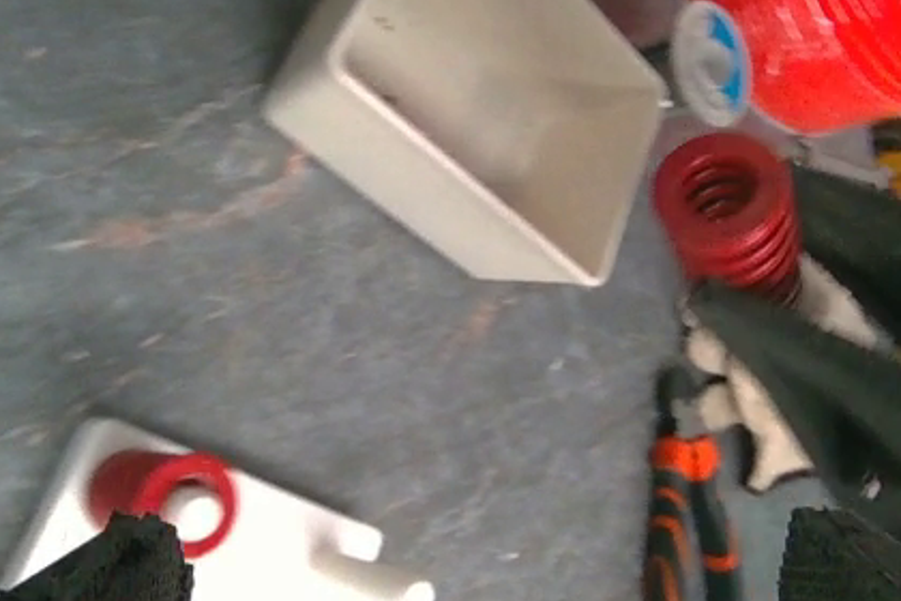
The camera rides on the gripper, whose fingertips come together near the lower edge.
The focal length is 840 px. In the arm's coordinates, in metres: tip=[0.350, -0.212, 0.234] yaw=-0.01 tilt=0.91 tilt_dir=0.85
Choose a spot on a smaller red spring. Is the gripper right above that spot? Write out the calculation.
Smaller red spring: at (721, 189)
Spot straight below the gripper: (60, 514)
Gap right in the picture ≈ 0.096 m
Gap up in the picture ≈ 0.077 m
Picture right, in the arm's axes = (cos(yaw), sin(yaw)) = (cos(-0.01), sin(-0.01)) = (1.000, -0.010)
Picture up, in the arm's axes = (-sin(yaw), cos(yaw)) = (0.010, 1.000)
Move = gap right * picture right + gap up * picture up = 0.096 * (1.000, -0.010) + 0.077 * (0.010, 1.000) = (0.097, 0.076) m
New position = tip + move = (0.350, -0.212) + (0.097, 0.076) = (0.447, -0.136) m
Length of the move = sqrt(0.097^2 + 0.076^2) = 0.123 m
Lined up (within 0.02 m)? 0.123 >= 0.02, so no
